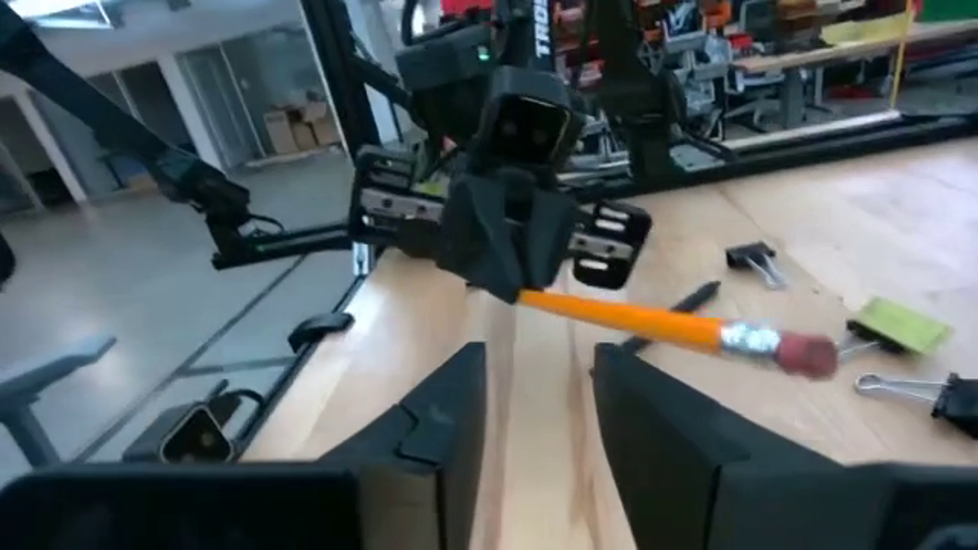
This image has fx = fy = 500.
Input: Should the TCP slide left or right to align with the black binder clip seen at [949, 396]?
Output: That's right.
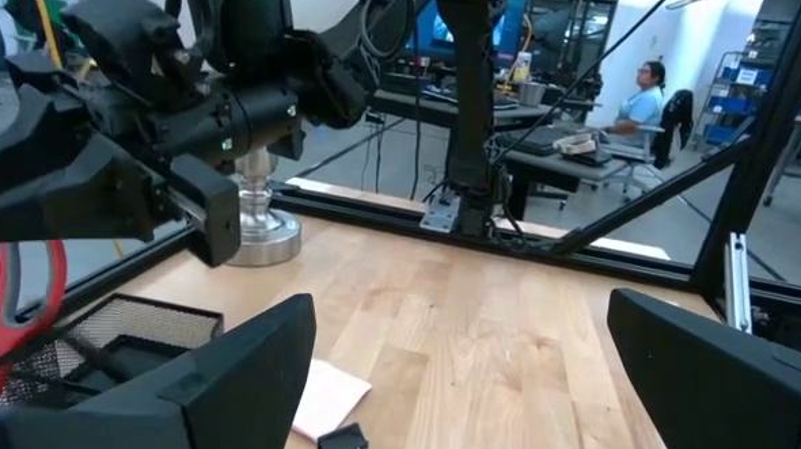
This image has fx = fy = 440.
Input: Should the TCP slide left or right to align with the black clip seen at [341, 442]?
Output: That's left.
